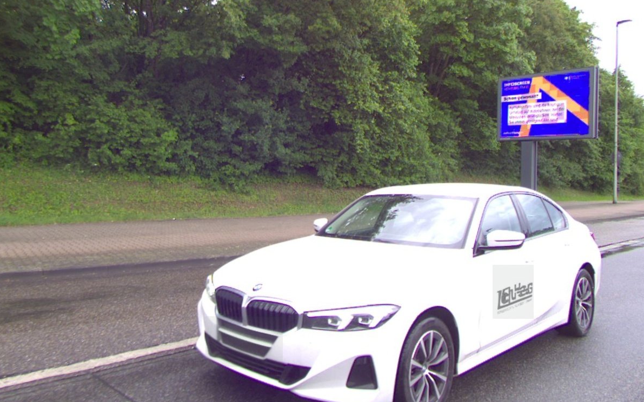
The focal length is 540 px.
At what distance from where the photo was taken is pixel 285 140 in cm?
1988

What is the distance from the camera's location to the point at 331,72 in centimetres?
1986

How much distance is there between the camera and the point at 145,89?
19173 millimetres

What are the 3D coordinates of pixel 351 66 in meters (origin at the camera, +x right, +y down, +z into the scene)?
(1.06, -4.76, 19.89)

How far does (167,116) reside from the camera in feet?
66.0

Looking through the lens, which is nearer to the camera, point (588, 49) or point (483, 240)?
point (483, 240)

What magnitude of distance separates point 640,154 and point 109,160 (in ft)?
154

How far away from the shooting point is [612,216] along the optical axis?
73.6 ft

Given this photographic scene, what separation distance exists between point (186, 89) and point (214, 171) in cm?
304

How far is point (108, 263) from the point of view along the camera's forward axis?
8544 millimetres

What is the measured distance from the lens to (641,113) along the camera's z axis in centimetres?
4565

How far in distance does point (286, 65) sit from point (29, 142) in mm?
8575

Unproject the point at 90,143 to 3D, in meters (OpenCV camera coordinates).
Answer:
(-7.28, -1.72, 16.06)

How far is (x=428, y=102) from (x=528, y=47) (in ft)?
31.7

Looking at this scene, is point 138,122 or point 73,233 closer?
point 73,233

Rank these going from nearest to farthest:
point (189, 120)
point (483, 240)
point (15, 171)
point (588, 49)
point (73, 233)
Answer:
1. point (483, 240)
2. point (73, 233)
3. point (15, 171)
4. point (189, 120)
5. point (588, 49)

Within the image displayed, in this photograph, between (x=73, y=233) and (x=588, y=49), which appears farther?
(x=588, y=49)

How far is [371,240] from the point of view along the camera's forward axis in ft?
14.3

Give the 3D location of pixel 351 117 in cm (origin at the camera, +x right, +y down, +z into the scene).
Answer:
(104, -297, 1994)

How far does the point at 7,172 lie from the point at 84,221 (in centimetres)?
377

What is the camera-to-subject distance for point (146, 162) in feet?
58.0

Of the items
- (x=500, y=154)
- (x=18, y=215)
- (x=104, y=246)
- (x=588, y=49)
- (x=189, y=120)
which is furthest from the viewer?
(x=588, y=49)

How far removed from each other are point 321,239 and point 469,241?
3.76 feet
